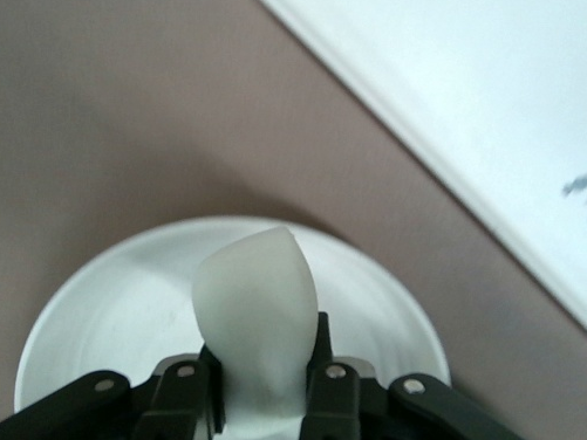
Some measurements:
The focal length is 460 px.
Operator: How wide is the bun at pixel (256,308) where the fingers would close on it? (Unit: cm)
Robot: 3.1cm
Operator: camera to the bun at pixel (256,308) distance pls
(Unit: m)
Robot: 0.121m
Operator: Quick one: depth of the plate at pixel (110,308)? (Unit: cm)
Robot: 19.7cm
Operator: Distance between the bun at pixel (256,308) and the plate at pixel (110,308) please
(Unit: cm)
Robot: 10.6cm
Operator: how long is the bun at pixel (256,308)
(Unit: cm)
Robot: 5.1cm
